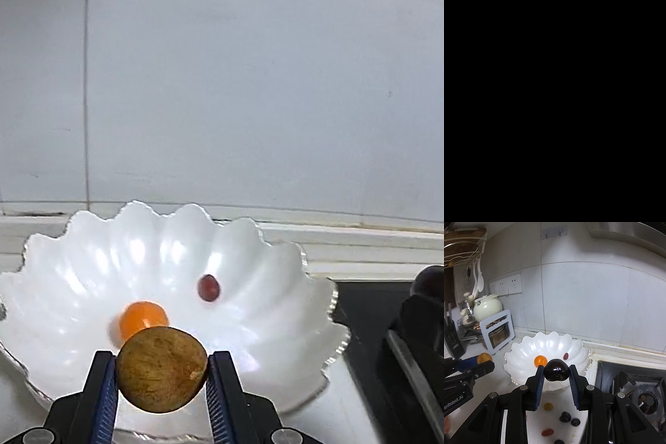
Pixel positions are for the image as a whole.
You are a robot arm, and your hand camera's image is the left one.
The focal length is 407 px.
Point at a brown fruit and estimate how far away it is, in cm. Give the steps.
Position in the image: (161, 368)
Edge pixels: (116, 370), (206, 370)
Size in the image = 206 - 116 = 90 px
Physical size: about 2.6 cm
Depth = focal length * physical size / size in the image = 407 * 2.6 / 90 = 11.8 cm
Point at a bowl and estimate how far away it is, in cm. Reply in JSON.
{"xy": [60, 313], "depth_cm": 35.5}
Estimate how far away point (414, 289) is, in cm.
14.4
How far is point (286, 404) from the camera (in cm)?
24.8
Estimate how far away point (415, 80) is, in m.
0.373
